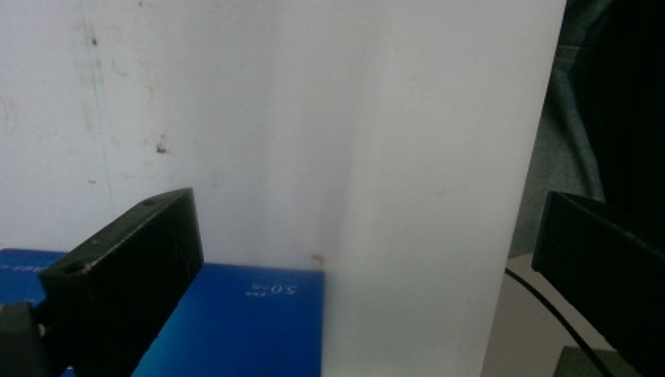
Locate a blue box with one point. (242,313)
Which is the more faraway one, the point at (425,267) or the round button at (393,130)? Not in this picture.
Find the white sheet and give the pixel. (314,142)
